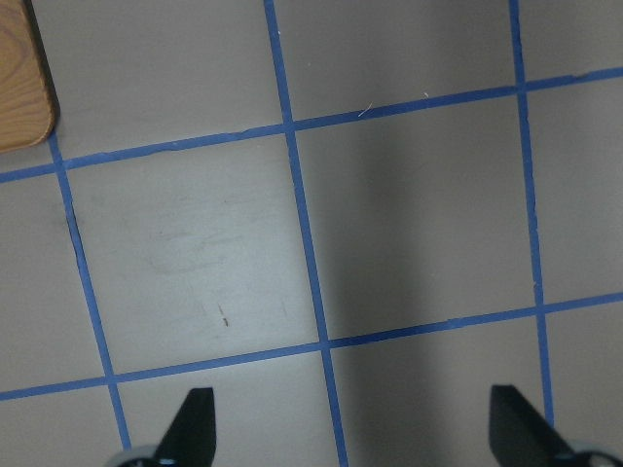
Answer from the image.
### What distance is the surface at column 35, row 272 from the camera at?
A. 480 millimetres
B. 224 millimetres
A. 480 millimetres

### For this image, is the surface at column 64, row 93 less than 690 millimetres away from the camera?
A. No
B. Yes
B. Yes

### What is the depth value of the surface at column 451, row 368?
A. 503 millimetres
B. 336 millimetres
A. 503 millimetres

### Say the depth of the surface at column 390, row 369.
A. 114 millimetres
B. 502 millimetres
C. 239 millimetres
B. 502 millimetres

